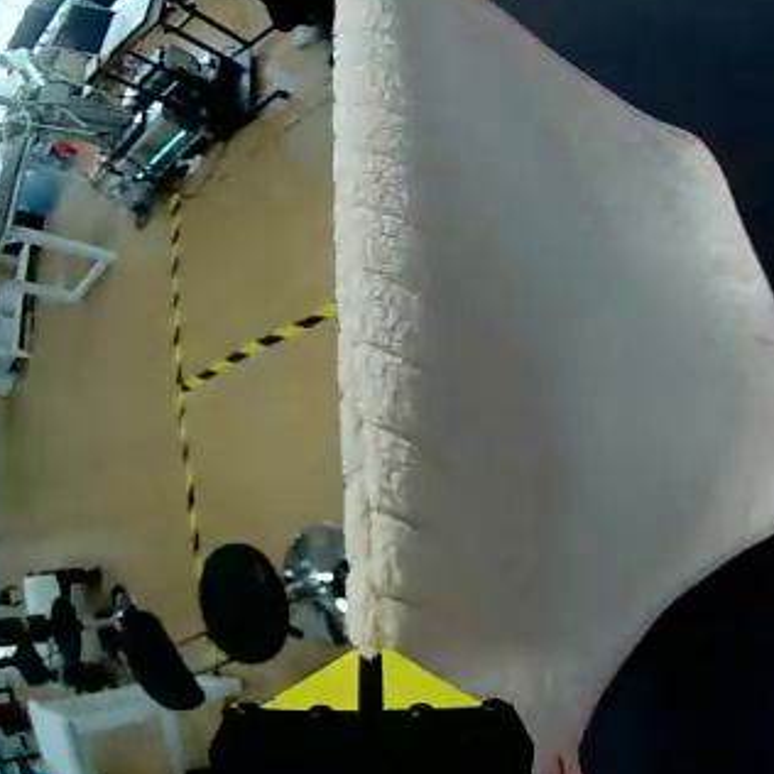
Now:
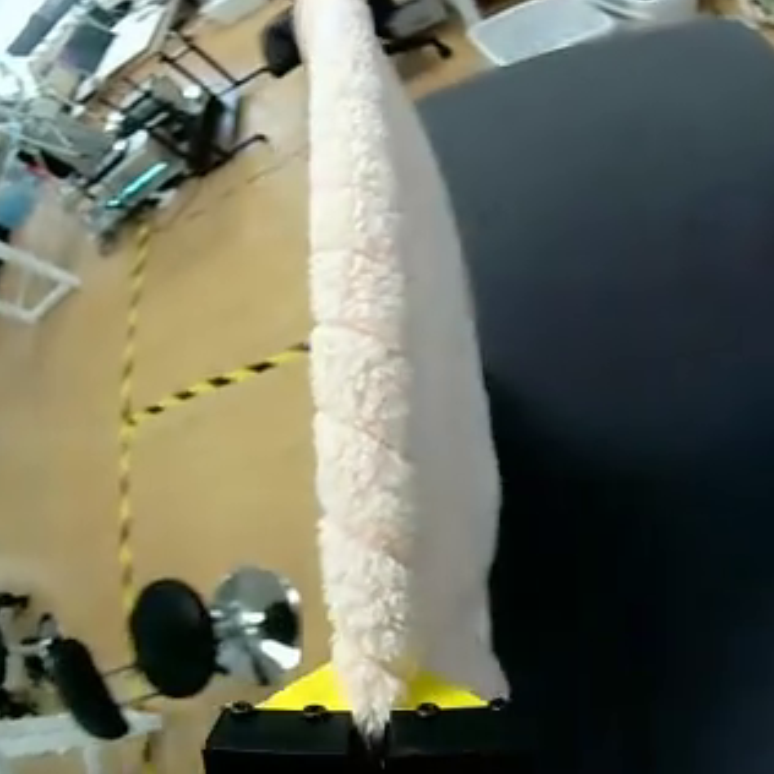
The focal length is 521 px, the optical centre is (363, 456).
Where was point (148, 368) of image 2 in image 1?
[196, 334]
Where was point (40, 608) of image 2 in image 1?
[112, 581]
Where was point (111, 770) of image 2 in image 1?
[190, 737]
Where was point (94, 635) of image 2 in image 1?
[165, 605]
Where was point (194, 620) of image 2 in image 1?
[263, 585]
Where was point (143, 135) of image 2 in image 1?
[159, 106]
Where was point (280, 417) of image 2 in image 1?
[334, 369]
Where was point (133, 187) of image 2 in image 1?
[158, 157]
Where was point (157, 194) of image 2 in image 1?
[184, 161]
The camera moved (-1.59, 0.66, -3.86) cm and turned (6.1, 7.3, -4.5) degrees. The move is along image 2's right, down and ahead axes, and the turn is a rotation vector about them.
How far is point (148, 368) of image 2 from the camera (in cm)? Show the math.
Match in image 1: (196, 334)
Lens distortion: too large to triangulate
Depth by eye ≈ 195.2 cm
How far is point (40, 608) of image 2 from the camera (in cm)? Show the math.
Match in image 1: (112, 581)
Lens distortion: too large to triangulate
Depth by eye ≈ 213.6 cm
